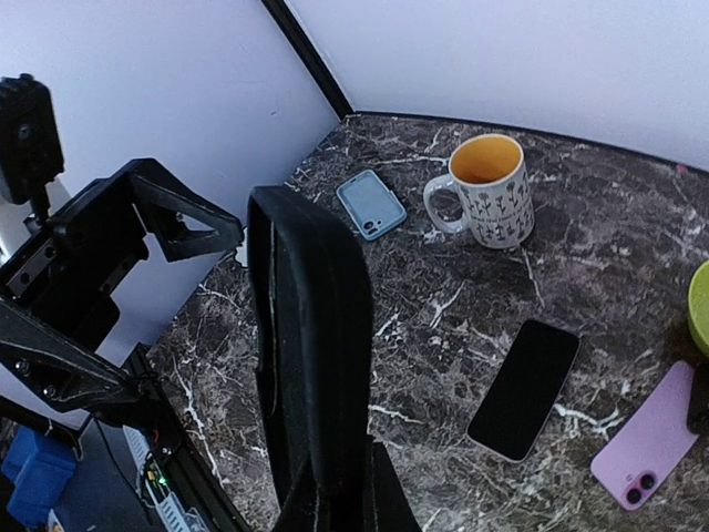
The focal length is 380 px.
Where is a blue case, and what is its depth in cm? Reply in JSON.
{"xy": [372, 205], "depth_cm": 61.3}
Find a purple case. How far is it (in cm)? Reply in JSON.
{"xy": [654, 440], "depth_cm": 24.4}
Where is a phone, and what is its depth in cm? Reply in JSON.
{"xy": [507, 421], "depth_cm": 33.3}
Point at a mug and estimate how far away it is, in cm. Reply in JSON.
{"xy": [479, 160], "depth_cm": 43.4}
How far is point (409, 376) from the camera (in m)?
0.423
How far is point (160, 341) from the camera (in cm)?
69.9
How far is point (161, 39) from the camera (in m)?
0.572
